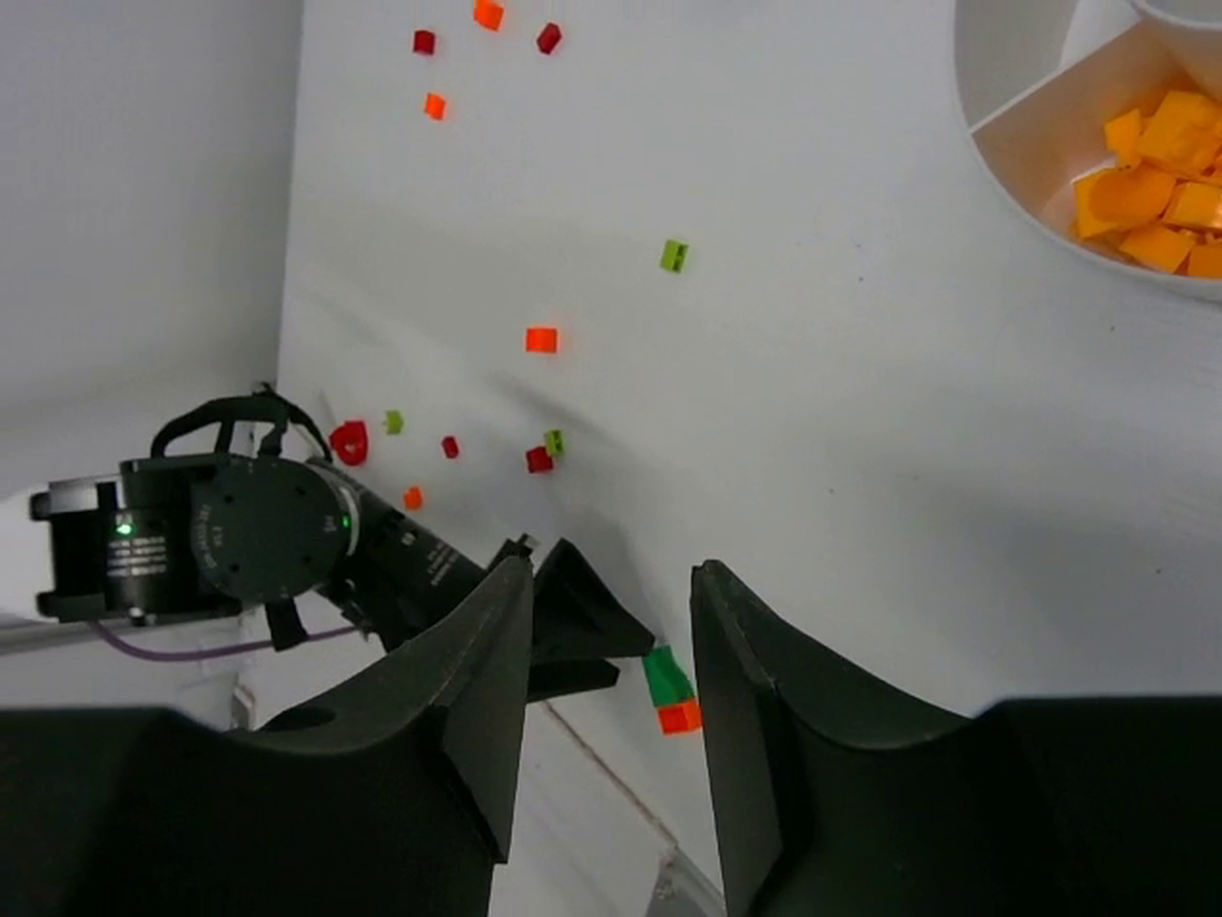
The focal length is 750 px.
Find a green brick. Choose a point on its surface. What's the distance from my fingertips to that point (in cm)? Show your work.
Where the fingertips would meet: pixel (610, 577), depth ~ 14.9 cm
Green brick: pixel (669, 682), depth ~ 41.9 cm
Forward = object depth - fingertip depth = 41.9 - 14.9 = 27.0 cm
Right of the fingertips ~ 2.7 cm
Down from the fingertips ~ 9.8 cm
Distance = sqrt(forward**2 + right**2 + down**2) = sqrt(27.0**2 + 2.7**2 + 9.8**2) = 28.9 cm
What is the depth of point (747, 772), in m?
0.087
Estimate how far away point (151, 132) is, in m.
0.829
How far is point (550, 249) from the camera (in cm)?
49.2
